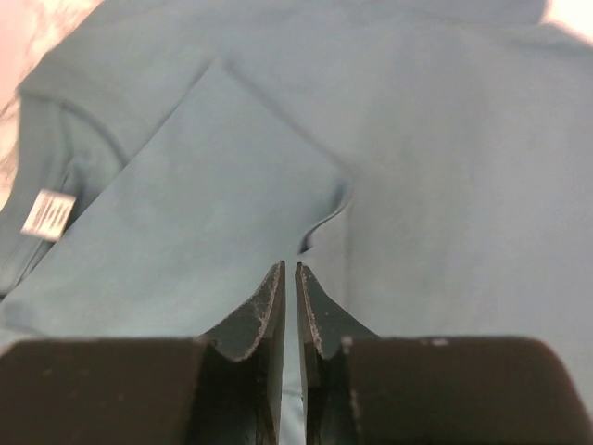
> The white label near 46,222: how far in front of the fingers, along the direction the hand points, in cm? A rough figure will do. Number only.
7
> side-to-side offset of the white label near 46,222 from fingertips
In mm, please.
153 left
